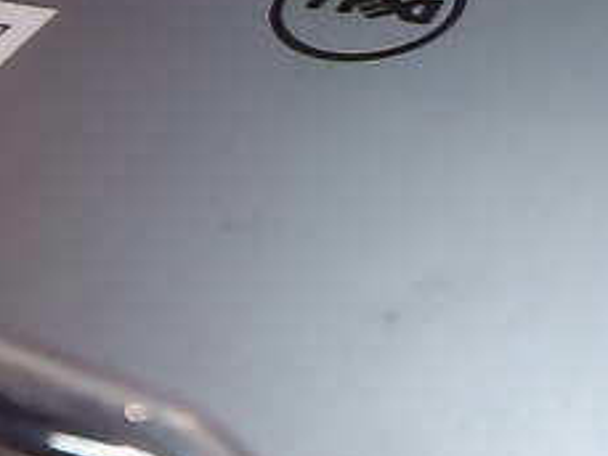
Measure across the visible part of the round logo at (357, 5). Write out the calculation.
True size ≈ 4.0 cm
Endpoints: (272, 5), (463, 5)
Size in the image = 463 − 272 = 191 px
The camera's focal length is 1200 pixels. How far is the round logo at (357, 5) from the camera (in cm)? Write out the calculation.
Distance from the camera = focal length × true size ÷ size in the image = 1200 × 4.0 ÷ 191 = 25.1 cm
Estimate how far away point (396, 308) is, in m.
0.183
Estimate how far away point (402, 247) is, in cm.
19.2
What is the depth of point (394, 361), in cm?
17.6
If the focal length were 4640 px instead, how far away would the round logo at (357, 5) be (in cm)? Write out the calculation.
Distance from the camera = focal length × true size ÷ size in the image = 4640 × 4.0 ÷ 191 = 97.2 cm
